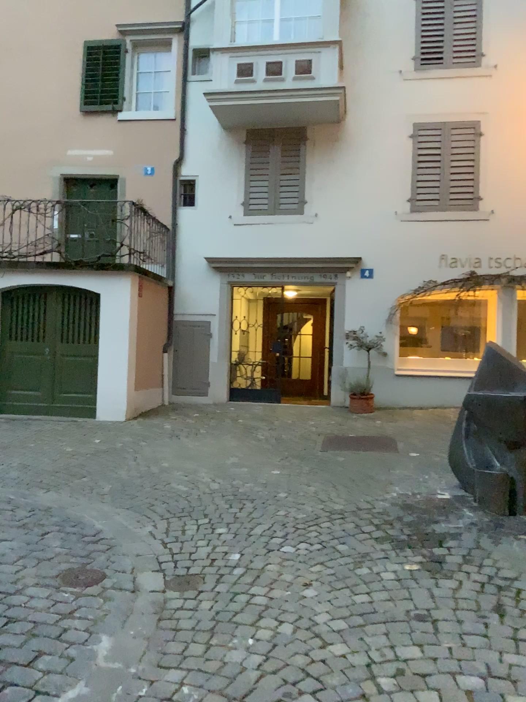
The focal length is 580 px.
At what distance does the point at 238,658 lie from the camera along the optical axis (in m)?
2.45

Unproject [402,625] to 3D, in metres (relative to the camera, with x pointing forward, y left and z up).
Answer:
(2.63, -0.64, -1.27)

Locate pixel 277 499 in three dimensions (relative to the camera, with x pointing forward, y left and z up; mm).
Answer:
(4656, -118, -1244)

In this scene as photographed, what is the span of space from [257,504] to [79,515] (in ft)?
4.39

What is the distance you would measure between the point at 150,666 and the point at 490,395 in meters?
2.90

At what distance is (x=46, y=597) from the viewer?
9.72 feet

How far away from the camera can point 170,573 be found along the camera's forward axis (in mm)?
3352

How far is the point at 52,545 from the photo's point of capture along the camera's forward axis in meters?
3.71

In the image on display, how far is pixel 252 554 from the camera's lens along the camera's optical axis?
3582 mm

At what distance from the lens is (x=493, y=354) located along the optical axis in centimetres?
468

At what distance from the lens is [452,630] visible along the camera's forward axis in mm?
2574

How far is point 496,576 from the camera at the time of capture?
3096mm

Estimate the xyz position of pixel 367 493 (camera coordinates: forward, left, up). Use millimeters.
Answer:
(4625, -835, -1192)

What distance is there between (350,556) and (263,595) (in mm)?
667

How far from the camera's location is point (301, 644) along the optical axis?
2520 millimetres
